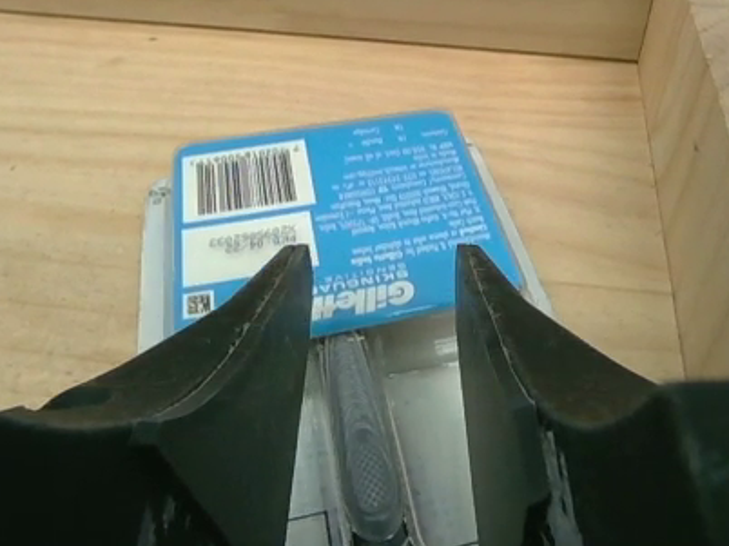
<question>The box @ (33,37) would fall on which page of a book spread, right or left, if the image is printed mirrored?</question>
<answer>right</answer>
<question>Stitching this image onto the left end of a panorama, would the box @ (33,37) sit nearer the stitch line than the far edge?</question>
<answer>no</answer>
